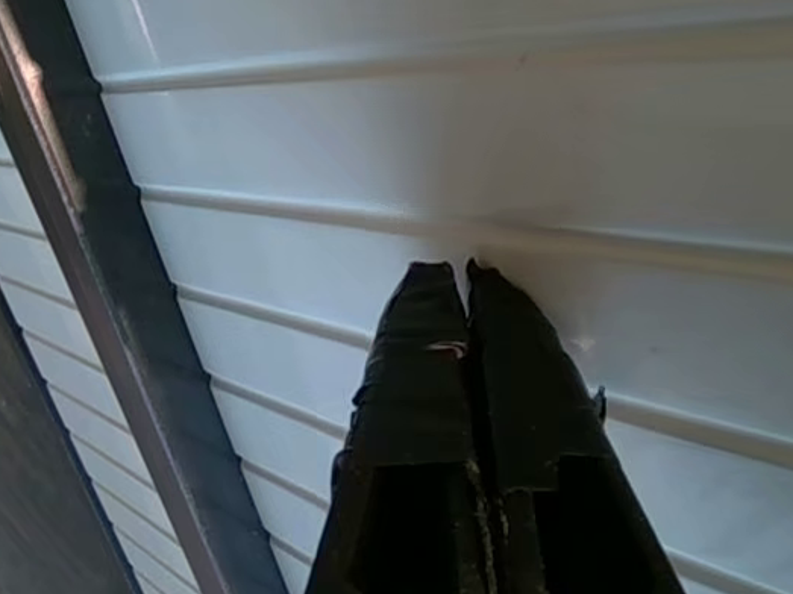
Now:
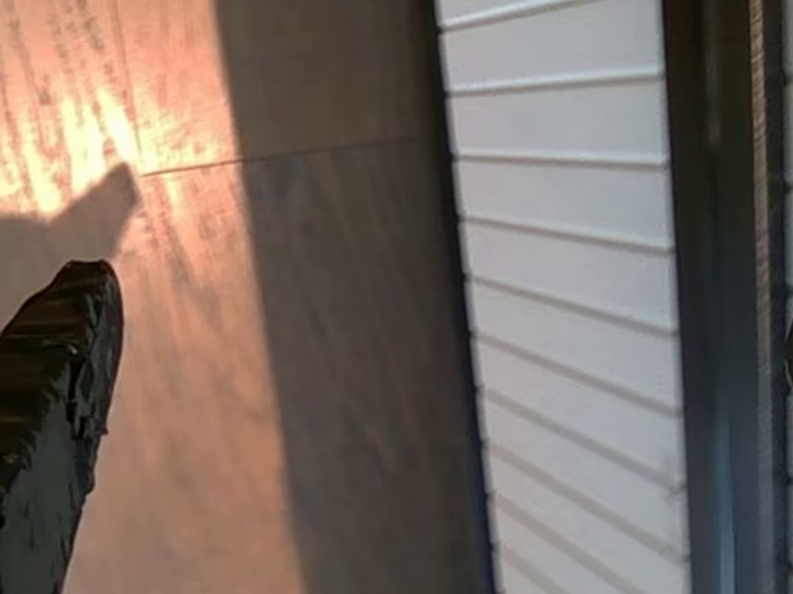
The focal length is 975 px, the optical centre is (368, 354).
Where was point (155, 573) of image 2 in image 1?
out of view
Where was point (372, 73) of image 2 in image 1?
out of view
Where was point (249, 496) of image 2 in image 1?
out of view
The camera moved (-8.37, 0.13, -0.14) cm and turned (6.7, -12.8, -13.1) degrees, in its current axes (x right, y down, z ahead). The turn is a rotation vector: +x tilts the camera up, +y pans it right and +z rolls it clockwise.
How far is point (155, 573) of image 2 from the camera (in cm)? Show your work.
Match in image 1: out of view, so can't triangulate
Estimated depth ≈ 44.6 cm
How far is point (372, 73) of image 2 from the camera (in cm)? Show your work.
Match in image 1: out of view, so can't triangulate
Estimated depth ≈ 43.2 cm
